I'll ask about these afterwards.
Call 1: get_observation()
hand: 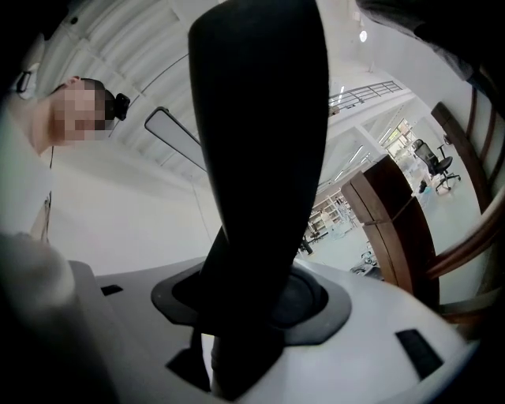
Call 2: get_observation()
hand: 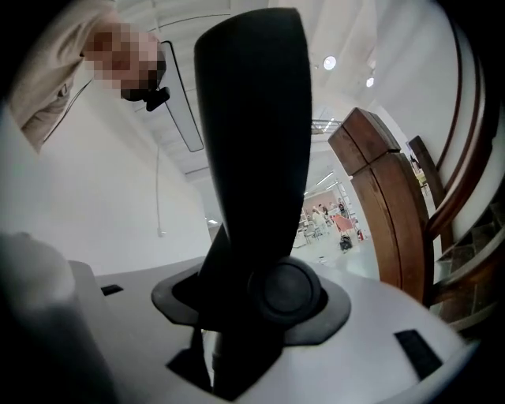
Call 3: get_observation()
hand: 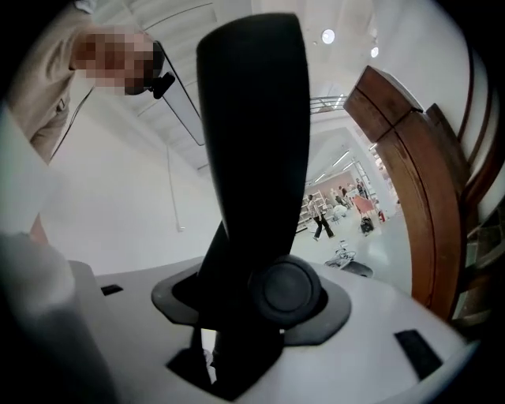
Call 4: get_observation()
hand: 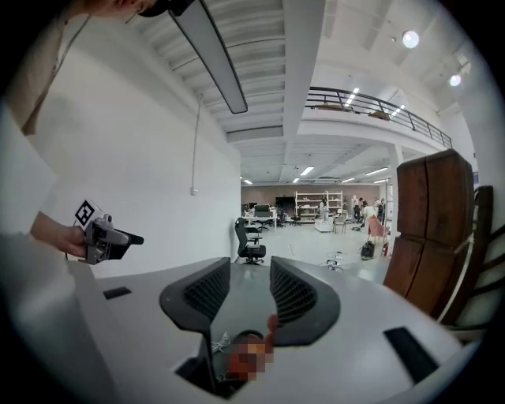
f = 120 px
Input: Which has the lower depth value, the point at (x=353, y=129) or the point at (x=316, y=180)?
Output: The point at (x=353, y=129).
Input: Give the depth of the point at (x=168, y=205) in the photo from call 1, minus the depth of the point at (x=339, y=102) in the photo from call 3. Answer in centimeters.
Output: -136.5 cm.
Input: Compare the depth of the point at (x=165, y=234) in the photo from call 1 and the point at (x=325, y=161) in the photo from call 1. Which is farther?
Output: The point at (x=325, y=161) in the photo from call 1.
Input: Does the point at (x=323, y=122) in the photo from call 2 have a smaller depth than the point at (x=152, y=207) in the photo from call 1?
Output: No.
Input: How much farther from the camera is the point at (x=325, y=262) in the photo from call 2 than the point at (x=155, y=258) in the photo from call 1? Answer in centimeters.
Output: 169.9 cm.
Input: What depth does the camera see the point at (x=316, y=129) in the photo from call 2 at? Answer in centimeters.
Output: Approx. 307.9 cm.
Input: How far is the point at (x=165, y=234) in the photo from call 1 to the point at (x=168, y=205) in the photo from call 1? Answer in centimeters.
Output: Approx. 36.4 cm.
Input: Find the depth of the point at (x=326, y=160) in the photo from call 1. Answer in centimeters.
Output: Approx. 330.2 cm.
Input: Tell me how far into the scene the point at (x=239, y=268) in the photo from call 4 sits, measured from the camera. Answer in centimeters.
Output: Approx. 195.8 cm.
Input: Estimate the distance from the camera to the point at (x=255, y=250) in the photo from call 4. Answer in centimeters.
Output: Approx. 235.0 cm.
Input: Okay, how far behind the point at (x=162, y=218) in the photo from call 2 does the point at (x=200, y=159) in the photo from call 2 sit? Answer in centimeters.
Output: Approx. 93.8 cm.
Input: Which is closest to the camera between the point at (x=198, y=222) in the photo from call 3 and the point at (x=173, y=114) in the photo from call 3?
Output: The point at (x=173, y=114) in the photo from call 3.
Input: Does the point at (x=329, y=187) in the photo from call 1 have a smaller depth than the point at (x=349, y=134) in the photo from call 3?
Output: No.
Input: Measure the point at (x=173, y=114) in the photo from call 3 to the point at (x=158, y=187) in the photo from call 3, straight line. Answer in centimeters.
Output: Approx. 93.8 cm.
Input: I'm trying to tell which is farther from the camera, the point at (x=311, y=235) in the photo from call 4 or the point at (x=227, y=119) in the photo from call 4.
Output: The point at (x=311, y=235) in the photo from call 4.
